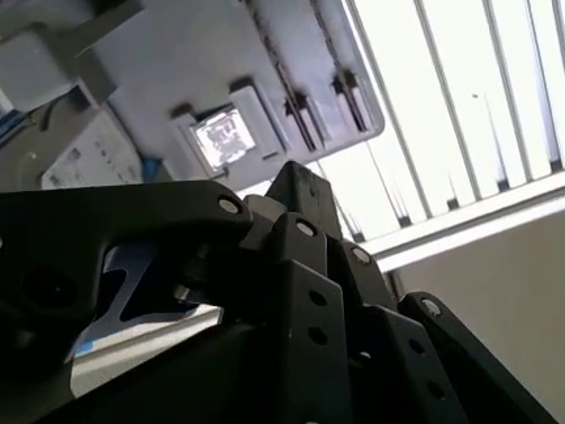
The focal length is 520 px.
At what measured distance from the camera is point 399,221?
0.417 meters

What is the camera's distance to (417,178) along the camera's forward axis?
39.6 centimetres

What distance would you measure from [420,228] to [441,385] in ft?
1.138

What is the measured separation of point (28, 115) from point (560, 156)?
36.1 centimetres

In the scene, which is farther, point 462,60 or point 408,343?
point 462,60

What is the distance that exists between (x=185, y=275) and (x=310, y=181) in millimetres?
57

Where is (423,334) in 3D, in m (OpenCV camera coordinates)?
(0.026, 0.023, 0.096)

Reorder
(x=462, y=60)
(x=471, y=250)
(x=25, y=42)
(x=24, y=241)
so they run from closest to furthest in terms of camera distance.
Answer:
1. (x=24, y=241)
2. (x=25, y=42)
3. (x=462, y=60)
4. (x=471, y=250)

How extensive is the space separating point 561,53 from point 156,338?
15.91 inches

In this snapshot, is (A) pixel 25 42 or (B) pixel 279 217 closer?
(B) pixel 279 217

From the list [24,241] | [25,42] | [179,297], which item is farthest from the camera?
[25,42]

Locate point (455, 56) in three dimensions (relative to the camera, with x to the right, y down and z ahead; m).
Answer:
(0.116, -0.104, 0.347)

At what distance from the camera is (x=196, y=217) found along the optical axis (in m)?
0.102

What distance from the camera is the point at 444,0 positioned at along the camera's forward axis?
328mm

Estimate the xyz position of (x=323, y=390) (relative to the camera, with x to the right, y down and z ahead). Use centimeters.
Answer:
(0.6, 2.5, 7.2)

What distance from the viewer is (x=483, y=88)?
359mm

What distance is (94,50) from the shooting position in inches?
13.32

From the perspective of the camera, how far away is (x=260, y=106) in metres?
0.350

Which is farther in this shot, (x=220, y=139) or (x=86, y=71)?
(x=220, y=139)

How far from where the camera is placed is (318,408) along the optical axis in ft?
0.224

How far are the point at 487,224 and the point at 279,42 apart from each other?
0.219 metres

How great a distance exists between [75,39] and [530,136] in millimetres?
312

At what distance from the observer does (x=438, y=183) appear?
0.398m
